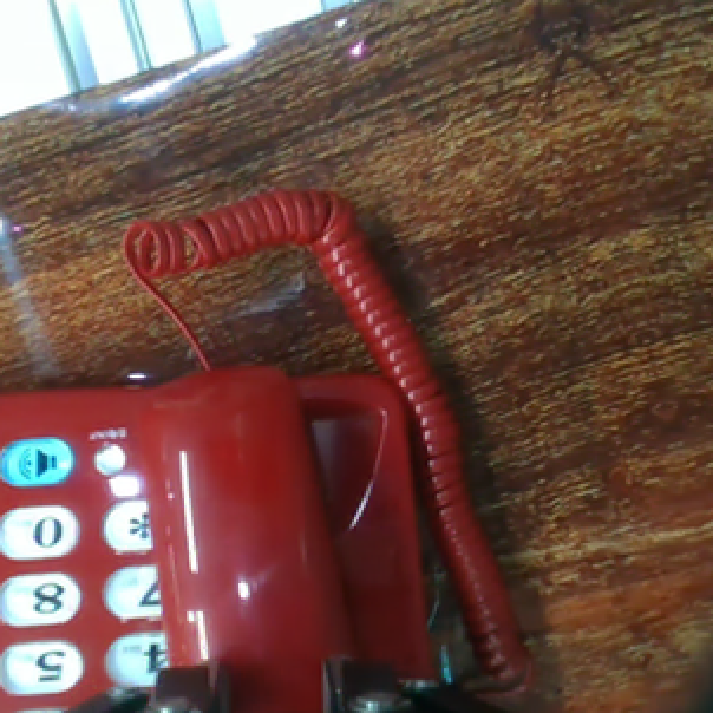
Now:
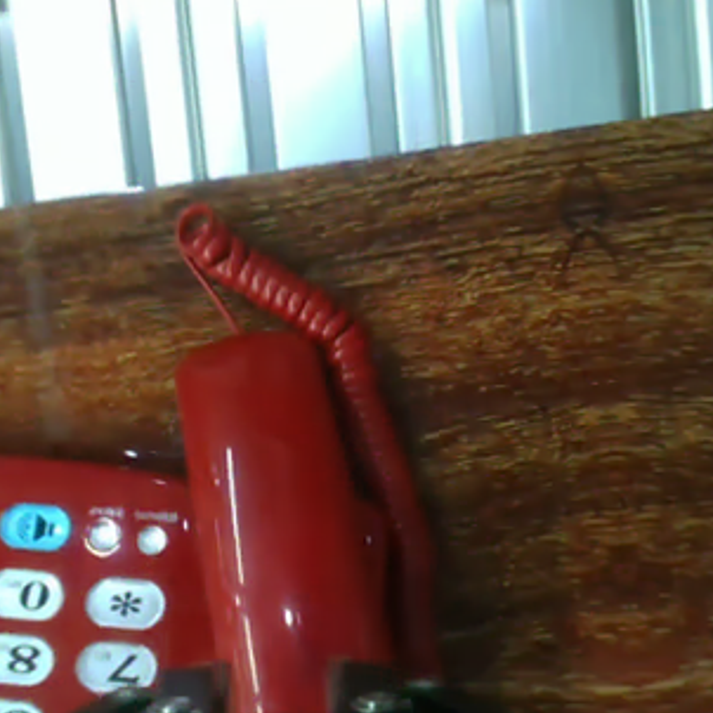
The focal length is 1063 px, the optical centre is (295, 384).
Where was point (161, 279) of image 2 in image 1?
[124, 186]
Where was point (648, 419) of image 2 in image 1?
[664, 242]
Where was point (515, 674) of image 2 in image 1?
[566, 534]
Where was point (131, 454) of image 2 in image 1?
[125, 376]
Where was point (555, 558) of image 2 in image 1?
[589, 407]
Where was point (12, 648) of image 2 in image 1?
[35, 589]
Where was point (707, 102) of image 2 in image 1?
out of view
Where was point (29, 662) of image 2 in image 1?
[55, 600]
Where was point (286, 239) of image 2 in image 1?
[248, 119]
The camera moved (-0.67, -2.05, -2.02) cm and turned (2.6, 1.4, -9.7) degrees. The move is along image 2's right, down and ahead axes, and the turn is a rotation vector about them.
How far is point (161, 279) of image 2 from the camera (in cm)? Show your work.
Match in image 1: (124, 186)
Lens distortion: small
With the camera's turn undone = (124, 186) rotated by (-2.6, -1.4, 9.7) degrees = (131, 207)
Shift in y = 207 - 279 = -72 px
Pixels from centre = 207 - 384 = -177 px
Depth = (focal length * move down - pixels from centre * move ahead) / shift = (1063 * (-2.05) - (-177) * (-2.02)) / (-72) = (-2179.15 - 357.54) / (-72) = -2536.69 / (-72) = 35.2 cm
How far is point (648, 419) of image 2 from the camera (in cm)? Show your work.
Match in image 1: (664, 242)
Lens distortion: small
With the camera's turn undone = (664, 242) rotated by (-2.6, -1.4, 9.7) degrees = (648, 353)
Shift in y = 353 - 419 = -66 px
Pixels from centre = 353 - 384 = -31 px
Depth = (focal length * move down - pixels from centre * move ahead) / shift = (1063 * (-2.05) - (-31) * (-2.02)) / (-66) = (-2179.15 - 62.62) / (-66) = -2241.77 / (-66) = 34.0 cm
